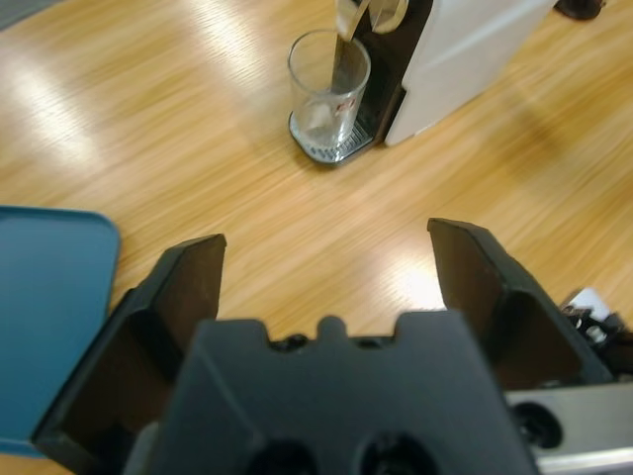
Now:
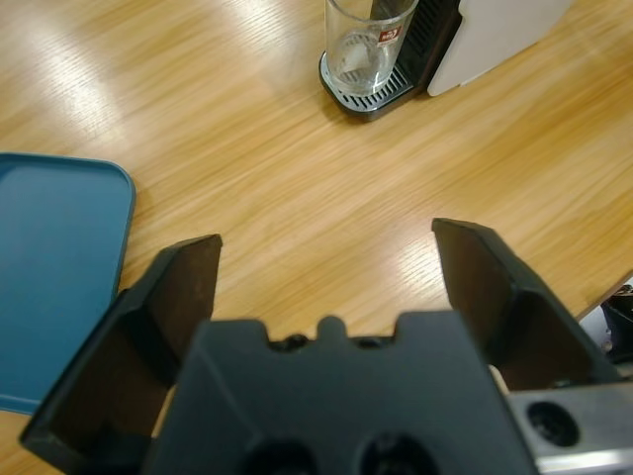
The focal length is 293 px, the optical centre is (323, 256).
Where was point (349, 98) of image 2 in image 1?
[316, 150]
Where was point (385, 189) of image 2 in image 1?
[353, 227]
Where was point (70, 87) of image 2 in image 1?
[56, 141]
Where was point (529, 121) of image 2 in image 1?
[476, 162]
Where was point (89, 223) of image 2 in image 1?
[75, 269]
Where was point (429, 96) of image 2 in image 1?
[387, 146]
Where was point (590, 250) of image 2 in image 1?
[538, 274]
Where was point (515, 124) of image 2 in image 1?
[464, 165]
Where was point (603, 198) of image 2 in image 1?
[546, 227]
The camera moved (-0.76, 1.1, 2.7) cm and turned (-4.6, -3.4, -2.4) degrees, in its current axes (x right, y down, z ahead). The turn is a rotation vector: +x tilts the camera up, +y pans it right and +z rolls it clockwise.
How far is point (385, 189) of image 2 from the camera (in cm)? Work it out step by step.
In image 1: (353, 227)
Lens distortion: small
With the camera's turn undone = (353, 227) rotated by (4.6, 3.4, 2.4) degrees = (373, 204)
Shift in y = 204 - 189 = 15 px
Pixels from centre = 204 - 256 = -52 px
Depth = (focal length * move down - pixels from centre * move ahead) / shift = (293 * 1.1 - (-52) * 2.7) / 15 = (322.3 - (-140.4)) / 15 = 462.7 / 15 = 30.8 cm
